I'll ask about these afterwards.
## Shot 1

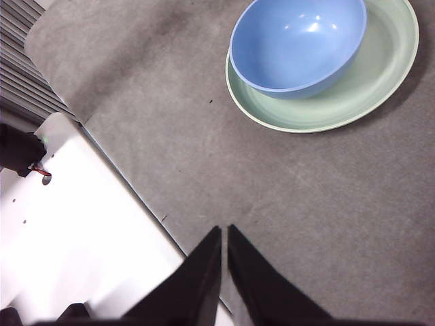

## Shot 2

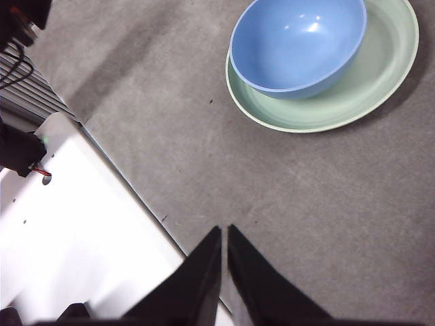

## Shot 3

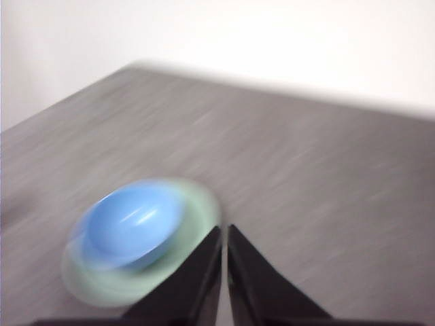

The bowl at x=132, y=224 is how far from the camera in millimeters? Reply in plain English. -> The camera is 479 millimeters from the bowl at x=132, y=224.
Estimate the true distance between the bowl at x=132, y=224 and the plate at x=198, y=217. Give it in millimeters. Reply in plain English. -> 102 millimeters
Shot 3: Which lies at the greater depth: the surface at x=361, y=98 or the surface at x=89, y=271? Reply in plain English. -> the surface at x=361, y=98
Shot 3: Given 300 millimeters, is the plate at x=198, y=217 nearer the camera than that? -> No.
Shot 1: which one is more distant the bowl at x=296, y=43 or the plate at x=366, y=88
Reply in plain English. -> The bowl is more distant.
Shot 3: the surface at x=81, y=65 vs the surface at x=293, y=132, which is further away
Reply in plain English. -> The surface at x=81, y=65 is the more distant one.
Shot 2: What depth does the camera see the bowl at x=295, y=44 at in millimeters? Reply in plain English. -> Around 366 millimeters.
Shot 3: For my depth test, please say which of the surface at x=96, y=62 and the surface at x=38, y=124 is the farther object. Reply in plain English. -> The surface at x=96, y=62 is farther.
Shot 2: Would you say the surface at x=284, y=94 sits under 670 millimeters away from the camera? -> Yes.
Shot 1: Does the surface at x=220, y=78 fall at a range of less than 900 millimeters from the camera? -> Yes.
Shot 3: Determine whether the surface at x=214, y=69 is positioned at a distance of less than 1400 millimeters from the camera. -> Yes.
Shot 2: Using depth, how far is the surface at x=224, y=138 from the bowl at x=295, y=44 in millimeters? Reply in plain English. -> 140 millimeters or so.
